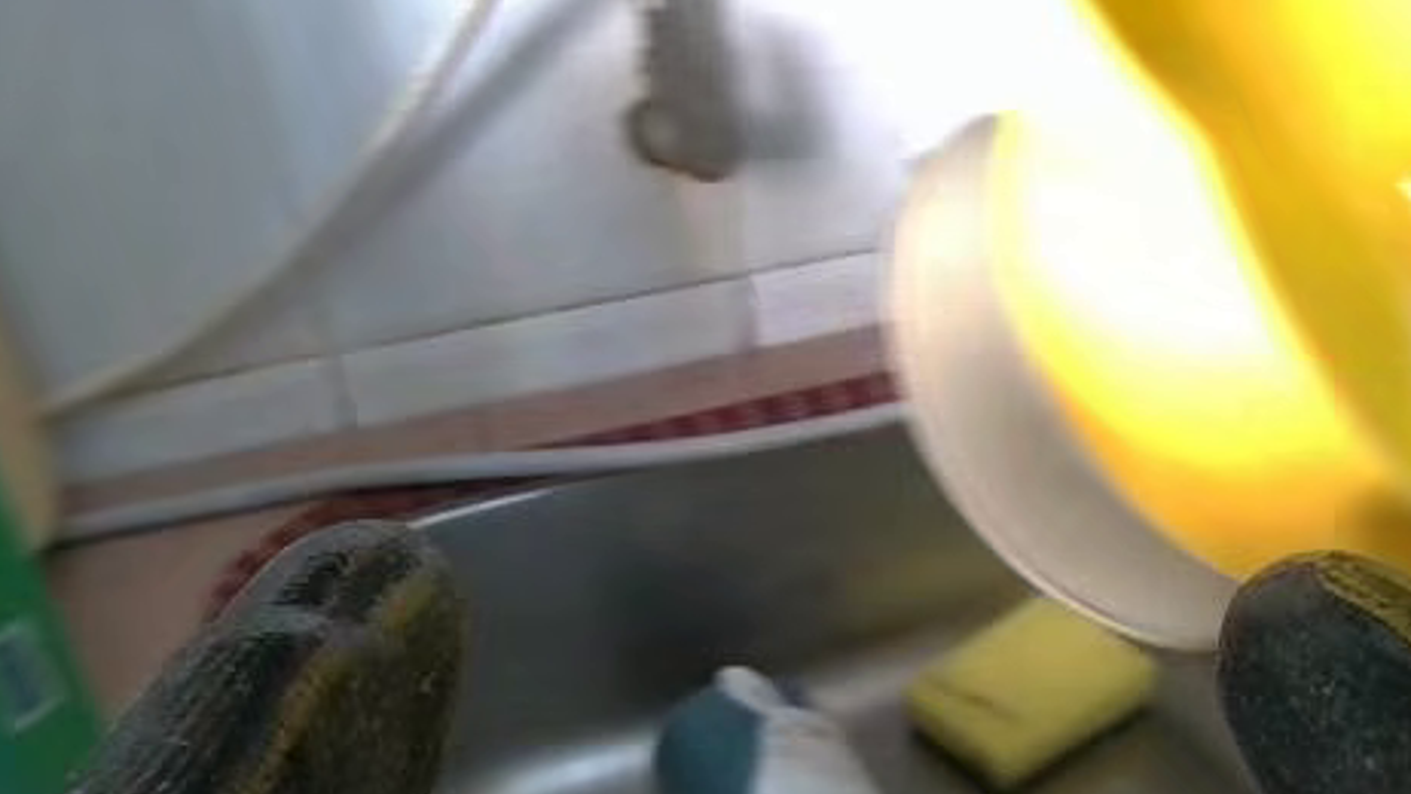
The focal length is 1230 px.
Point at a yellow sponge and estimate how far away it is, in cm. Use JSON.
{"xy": [1042, 682], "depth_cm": 54.9}
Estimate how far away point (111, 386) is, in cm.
51.3
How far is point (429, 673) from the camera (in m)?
0.09
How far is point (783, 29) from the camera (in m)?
0.54
